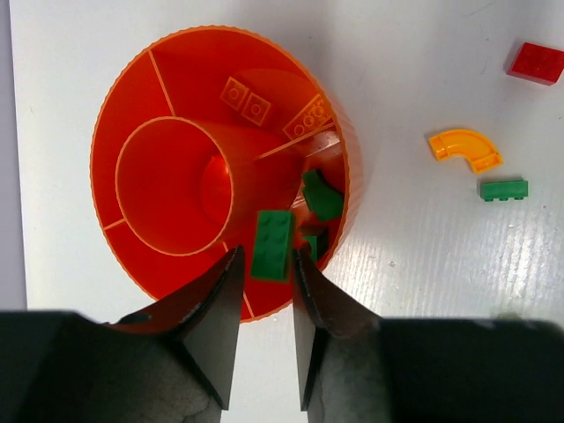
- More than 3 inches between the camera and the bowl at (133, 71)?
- yes
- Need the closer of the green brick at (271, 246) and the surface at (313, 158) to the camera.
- the green brick at (271, 246)
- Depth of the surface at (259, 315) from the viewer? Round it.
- 7 inches
